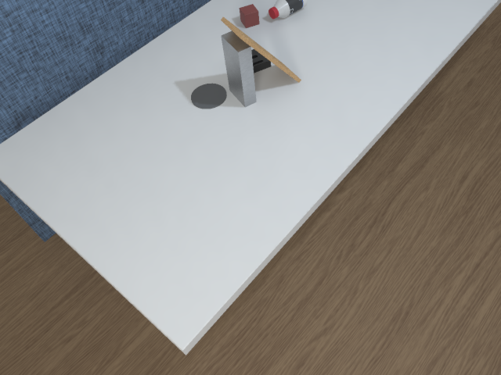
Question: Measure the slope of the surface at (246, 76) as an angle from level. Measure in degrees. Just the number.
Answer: 90

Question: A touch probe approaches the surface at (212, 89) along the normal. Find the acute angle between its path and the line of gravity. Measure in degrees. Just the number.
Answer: 0

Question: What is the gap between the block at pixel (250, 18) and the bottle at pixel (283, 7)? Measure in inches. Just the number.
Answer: 1.3

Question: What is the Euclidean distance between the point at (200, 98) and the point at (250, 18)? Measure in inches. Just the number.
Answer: 12.4

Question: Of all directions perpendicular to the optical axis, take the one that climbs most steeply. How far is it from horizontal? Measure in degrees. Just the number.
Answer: 37

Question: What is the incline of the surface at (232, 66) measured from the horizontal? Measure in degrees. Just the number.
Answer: 90

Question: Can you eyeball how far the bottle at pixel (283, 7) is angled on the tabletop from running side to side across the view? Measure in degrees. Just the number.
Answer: 38

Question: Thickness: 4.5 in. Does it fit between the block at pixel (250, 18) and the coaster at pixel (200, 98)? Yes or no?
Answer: yes

